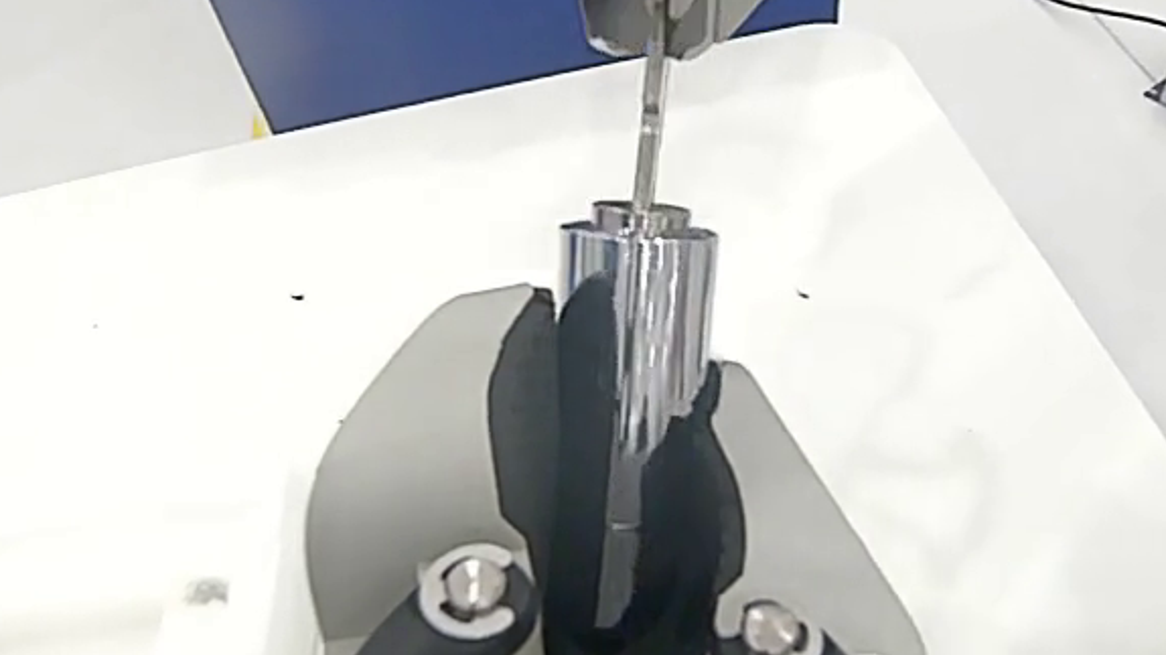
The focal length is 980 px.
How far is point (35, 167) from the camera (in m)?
1.61
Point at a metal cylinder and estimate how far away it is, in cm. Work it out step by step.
Position in the image: (660, 266)
Edge pixels: (614, 622), (641, 215)
Apparent size = √((641 - 614)² + (622 - 215)²) = 408 px
Physical size ≈ 4.9 cm
Depth = focal length × physical size / apparent size = 980 × 4.9 / 408 = 11.8 cm
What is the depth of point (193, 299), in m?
0.51
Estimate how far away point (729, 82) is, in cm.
57.2
